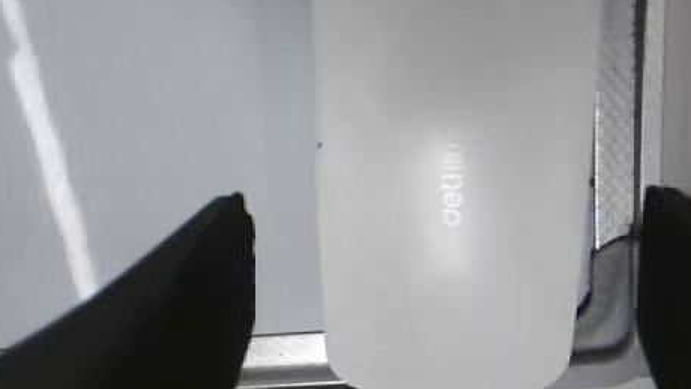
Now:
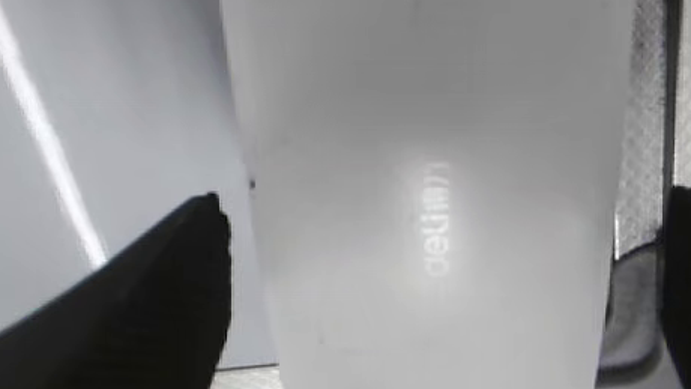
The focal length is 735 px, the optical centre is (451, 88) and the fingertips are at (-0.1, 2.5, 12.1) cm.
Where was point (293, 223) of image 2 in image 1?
[348, 180]
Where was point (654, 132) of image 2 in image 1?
[626, 140]
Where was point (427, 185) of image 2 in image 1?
[447, 152]
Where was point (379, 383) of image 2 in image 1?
[401, 324]
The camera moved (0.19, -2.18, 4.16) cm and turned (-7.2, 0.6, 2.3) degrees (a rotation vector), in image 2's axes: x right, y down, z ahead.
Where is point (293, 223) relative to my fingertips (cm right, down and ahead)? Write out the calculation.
Same point in image 1: (348, 180)
Lens distortion: small
Without the rotation = (348, 180) rotated by (7.2, -0.6, -2.3) degrees = (343, 91)
Parallax in y = 91 - 223 = -132 px
Pixels from centre = 91 - 88 = 3 px
Depth = (focal length * move down - pixels from centre * move ahead) / parallax = (735 * (-2.18) - 3 * 4.16) / (-132) = (-1602.3 - 12.48) / (-132) = -1614.78 / (-132) = 12.2 cm
Right of the camera = (x - centre x) * depth / focal length = (293 - 451) * 12.2 / 735 = -2.6 cm
Down from the camera = (y - centre y) * depth / focal length = (223 - 88) * 12.2 / 735 = 2.2 cm
Offset = (right, down, depth) - fingertips = (-2.6, 2.2, 12.2) - (-0.1, 2.5, 12.1) = (-2.5, -0.3, 0.1) cm
Between the fingers? maybe
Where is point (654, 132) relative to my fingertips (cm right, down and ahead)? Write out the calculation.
Same point in image 1: (626, 140)
Lens distortion: small
Without the rotation = (626, 140) rotated by (7.2, -0.6, -2.3) degrees = (618, 41)
Parallax in y = 41 - 132 = -91 px
Pixels from centre = 41 - 88 = -47 px
Depth = (focal length * move down - pixels from centre * move ahead) / parallax = (735 * (-2.18) - (-47) * 4.16) / (-91) = (-1602.3 - (-195.52)) / (-91) = -1406.78 / (-91) = 15.5 cm
Right of the camera = (x - centre x) * depth / focal length = (654 - 451) * 15.5 / 735 = 4.3 cm
Down from the camera = (y - centre y) * depth / focal length = (132 - 88) * 15.5 / 735 = 0.9 cm
Offset = (right, down, depth) - fingertips = (4.3, 0.9, 15.5) - (-0.1, 2.5, 12.1) = (4.4, -1.6, 3.4) cm
Between the fingers? no
